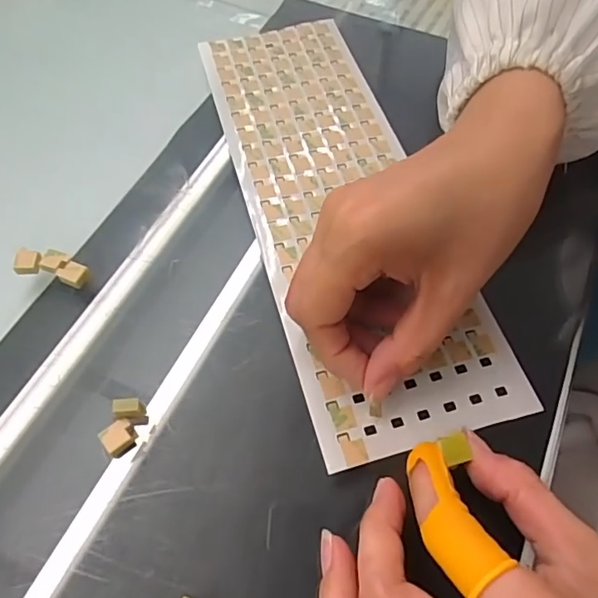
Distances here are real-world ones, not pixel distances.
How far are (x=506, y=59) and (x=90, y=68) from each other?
104.1 centimetres

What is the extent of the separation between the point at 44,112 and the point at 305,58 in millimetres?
991

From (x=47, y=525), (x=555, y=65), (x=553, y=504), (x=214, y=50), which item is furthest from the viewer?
(x=47, y=525)

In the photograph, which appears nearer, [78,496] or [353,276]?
[353,276]

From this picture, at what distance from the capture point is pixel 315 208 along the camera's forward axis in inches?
11.05

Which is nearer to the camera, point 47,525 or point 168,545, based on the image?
point 168,545

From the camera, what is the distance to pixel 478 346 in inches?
9.42

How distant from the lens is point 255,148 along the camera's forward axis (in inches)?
11.95

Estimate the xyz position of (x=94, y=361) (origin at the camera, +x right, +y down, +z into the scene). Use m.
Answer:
(-0.403, 0.123, 1.039)

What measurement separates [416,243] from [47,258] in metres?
0.178

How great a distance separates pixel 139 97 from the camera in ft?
3.793

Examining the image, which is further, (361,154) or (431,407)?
(361,154)

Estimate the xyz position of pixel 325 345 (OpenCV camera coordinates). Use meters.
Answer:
(0.011, 0.018, 0.207)

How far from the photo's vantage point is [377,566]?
0.164 metres

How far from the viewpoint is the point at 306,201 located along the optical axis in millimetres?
284

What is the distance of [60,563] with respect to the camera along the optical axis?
75.2 cm

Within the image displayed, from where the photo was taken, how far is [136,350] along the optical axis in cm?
107.4

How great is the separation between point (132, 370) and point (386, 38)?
0.874m

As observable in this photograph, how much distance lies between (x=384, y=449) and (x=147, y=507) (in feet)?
0.316

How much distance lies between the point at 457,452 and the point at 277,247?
0.130m

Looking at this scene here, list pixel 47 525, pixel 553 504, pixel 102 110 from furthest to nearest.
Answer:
pixel 102 110 → pixel 47 525 → pixel 553 504

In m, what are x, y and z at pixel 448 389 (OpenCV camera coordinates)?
(0.065, 0.039, 0.228)

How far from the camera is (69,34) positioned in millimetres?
976
